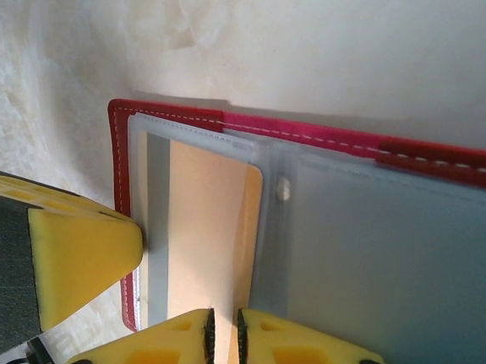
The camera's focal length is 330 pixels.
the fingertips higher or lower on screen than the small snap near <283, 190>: lower
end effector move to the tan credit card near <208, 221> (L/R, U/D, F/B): left 1 centimeter, up 2 centimeters, forward 2 centimeters
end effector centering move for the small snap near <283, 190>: right 1 centimeter, up 4 centimeters
